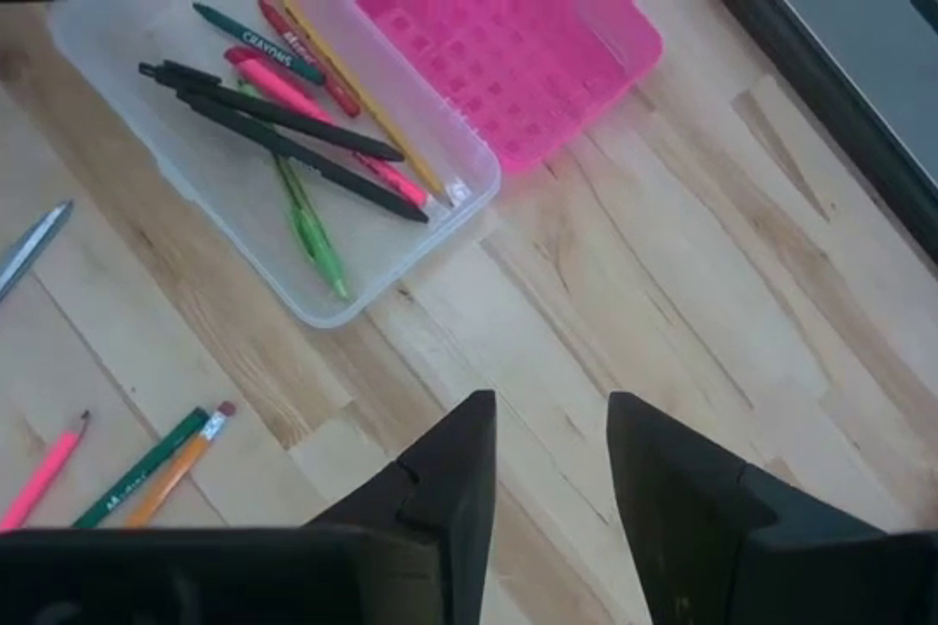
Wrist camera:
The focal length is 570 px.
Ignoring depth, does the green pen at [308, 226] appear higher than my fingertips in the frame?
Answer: Yes.
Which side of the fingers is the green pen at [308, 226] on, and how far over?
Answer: 4.6 in left, approximately.
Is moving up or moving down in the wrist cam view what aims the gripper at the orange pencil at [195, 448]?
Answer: I'd say down.
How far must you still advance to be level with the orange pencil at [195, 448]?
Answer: About 5.9 in along the axis.
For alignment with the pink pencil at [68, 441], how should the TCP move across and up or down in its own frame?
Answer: Shift it 8.9 in left and 3.9 in down.
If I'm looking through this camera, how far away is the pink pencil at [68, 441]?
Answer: Somewhere near 11.0 in.
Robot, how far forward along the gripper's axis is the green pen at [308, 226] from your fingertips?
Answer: The green pen at [308, 226]: 8.3 in.
